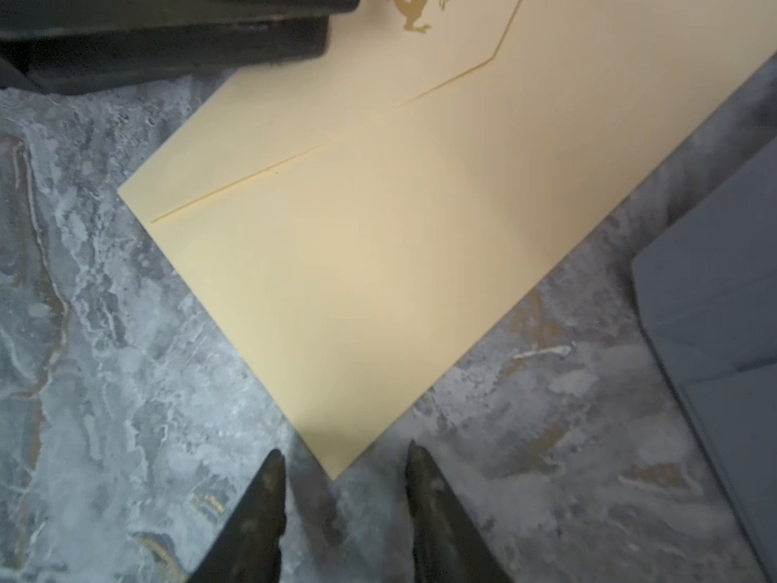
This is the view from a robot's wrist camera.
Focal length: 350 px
Along the approach vector, what's the offset from the TCP to the yellow envelope seen at (358, 222) in mm?
38 mm.

Lining up with the yellow envelope seen at (358, 222) — what's the left/right and up/down move for the gripper in mm?
Right by 1 mm; up by 52 mm.

